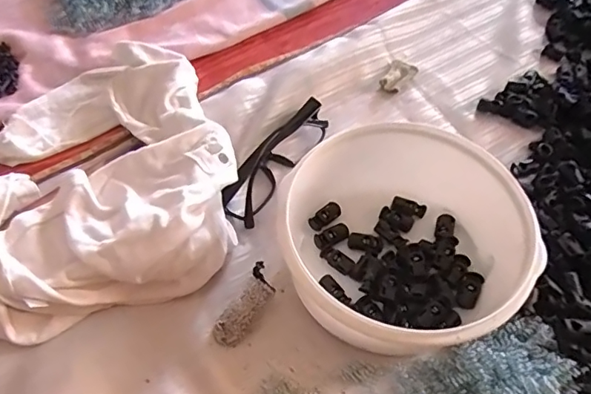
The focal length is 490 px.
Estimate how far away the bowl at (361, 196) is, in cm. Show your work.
Edge pixels: (277, 241), (543, 241)
Physical size ≈ 18.7 cm
Apparent size = 543 − 277 = 266 px
Distance = focal length × physical size ÷ apparent size = 490 × 18.7 ÷ 266 = 34.4 cm
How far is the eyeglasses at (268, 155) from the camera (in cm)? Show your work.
Edge pixels: (320, 102), (230, 216)
Physical size ≈ 12.6 cm
Apparent size = √((320 − 230)² + (216 − 102)²) = 145 px
Distance = focal length × physical size ÷ apparent size = 490 × 12.6 ÷ 145 = 42.6 cm
